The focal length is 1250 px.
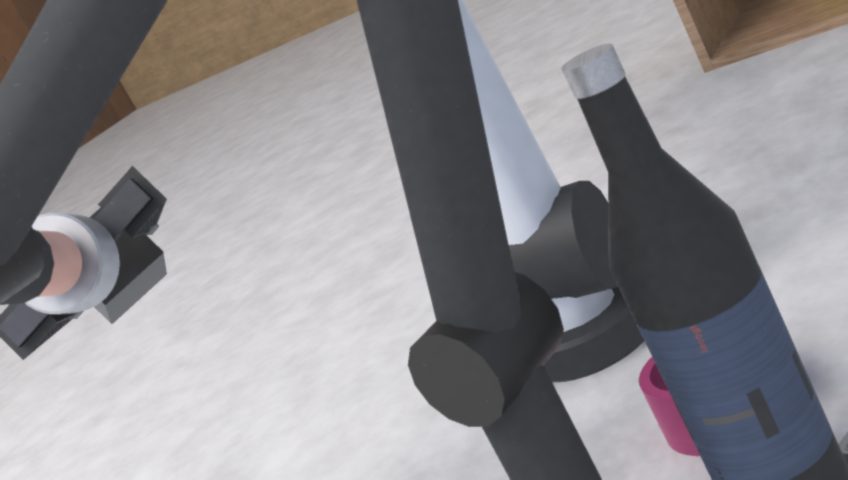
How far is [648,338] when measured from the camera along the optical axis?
70.3 cm

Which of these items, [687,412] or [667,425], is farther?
[667,425]

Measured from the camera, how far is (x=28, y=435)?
1640 millimetres

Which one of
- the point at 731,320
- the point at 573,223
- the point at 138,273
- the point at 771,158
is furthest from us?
the point at 771,158

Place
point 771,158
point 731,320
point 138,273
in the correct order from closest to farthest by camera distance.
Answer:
point 731,320, point 138,273, point 771,158

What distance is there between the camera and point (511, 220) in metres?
1.007

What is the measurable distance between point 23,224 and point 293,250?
3.979ft

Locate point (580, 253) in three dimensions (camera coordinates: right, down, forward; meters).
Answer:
(0.124, 0.011, 0.991)

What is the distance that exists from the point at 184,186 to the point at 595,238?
191.7 cm

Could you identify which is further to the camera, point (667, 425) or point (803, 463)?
point (667, 425)

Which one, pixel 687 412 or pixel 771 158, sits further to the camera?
pixel 771 158

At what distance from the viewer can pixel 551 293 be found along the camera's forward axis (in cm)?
102.3

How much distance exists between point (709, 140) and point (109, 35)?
0.954 meters

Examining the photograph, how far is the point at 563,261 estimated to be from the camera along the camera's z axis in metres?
0.999

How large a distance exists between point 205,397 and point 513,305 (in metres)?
0.843

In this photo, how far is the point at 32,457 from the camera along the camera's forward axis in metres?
1.546

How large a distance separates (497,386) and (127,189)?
296mm

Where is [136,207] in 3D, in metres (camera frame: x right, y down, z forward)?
(-0.185, -0.021, 0.804)

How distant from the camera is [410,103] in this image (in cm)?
59.7

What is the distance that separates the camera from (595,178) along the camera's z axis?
4.857 feet

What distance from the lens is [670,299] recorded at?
0.674 m

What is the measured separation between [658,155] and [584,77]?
2.37 inches

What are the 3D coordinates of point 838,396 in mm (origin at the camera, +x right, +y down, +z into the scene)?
(275, 104, 830)
